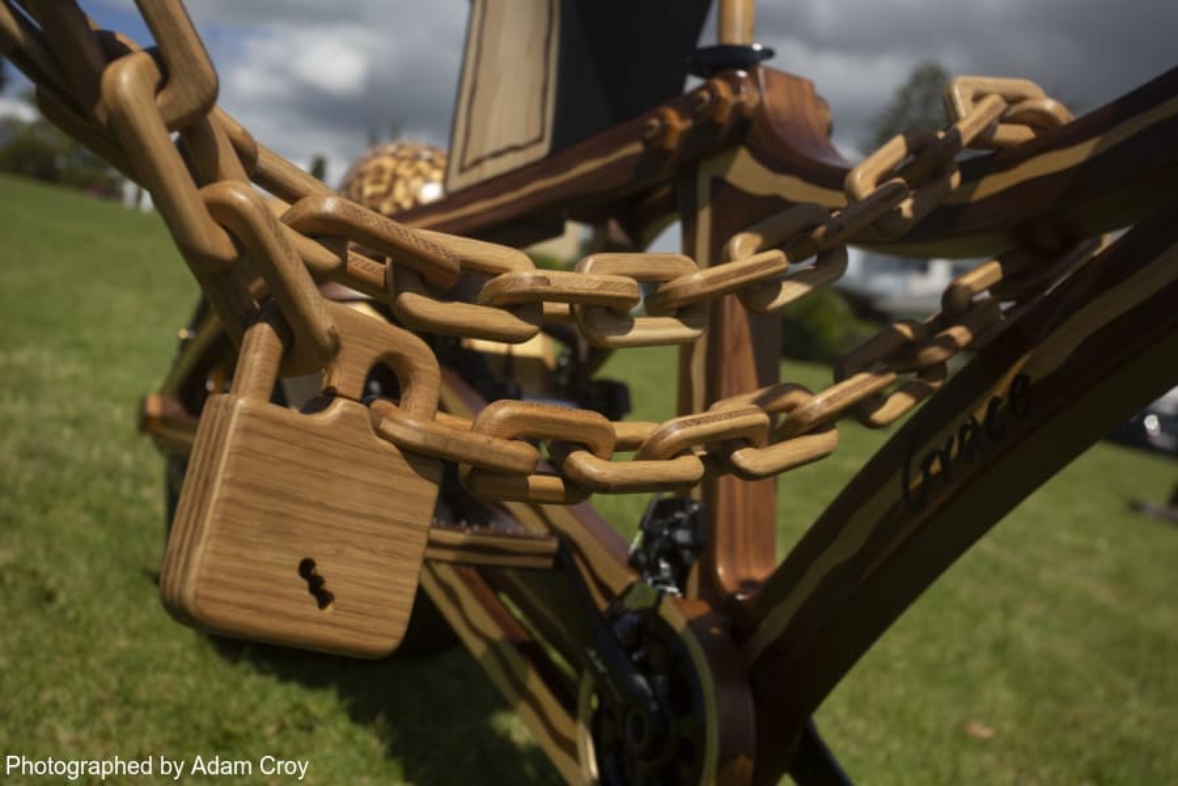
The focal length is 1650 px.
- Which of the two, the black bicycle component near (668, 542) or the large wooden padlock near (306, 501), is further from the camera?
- The black bicycle component.
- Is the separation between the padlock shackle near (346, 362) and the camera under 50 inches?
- Yes.
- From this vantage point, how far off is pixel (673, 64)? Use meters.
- 1.405 meters.
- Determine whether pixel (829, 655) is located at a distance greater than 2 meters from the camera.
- No.
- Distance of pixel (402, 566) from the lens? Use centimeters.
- 74.3 centimeters.
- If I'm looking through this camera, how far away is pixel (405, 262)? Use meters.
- 0.705 meters.
